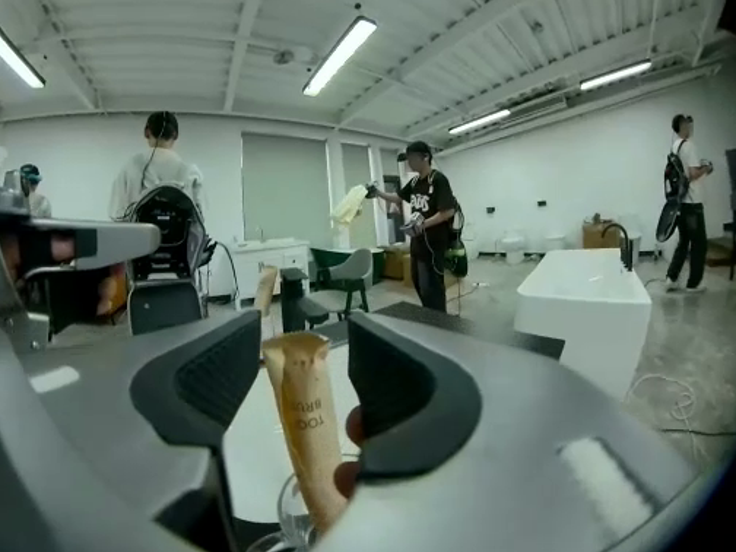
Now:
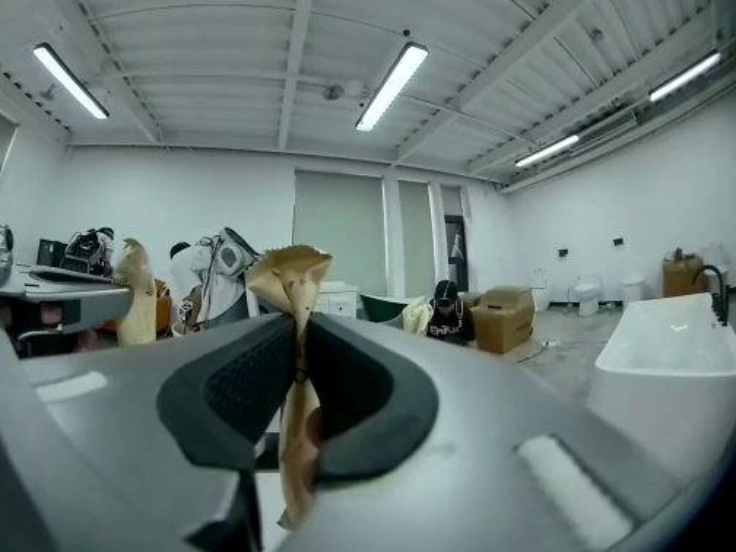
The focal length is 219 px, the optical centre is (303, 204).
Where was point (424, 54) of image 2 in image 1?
[372, 28]
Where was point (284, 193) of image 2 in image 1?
[230, 155]
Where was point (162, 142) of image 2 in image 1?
[101, 108]
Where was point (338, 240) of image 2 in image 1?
[284, 199]
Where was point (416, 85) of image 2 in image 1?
[362, 55]
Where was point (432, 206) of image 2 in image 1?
[372, 167]
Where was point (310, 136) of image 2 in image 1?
[256, 99]
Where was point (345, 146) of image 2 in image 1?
[291, 109]
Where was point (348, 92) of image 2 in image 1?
[297, 58]
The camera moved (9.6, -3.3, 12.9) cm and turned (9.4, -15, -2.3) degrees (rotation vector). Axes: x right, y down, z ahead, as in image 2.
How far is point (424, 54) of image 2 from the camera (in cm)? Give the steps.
Same point in image 1: (372, 28)
Lens distortion: too large to triangulate
Depth ≈ 131.6 cm
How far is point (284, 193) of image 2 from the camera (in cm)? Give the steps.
Same point in image 1: (230, 155)
Lens distortion: small
With the camera's turn undone = (230, 155) rotated by (-9.4, 15, 2.3) degrees = (292, 192)
Disparity in x = 292 - 284 = 8 px, too small to triangulate
Depth ≈ 319.9 cm
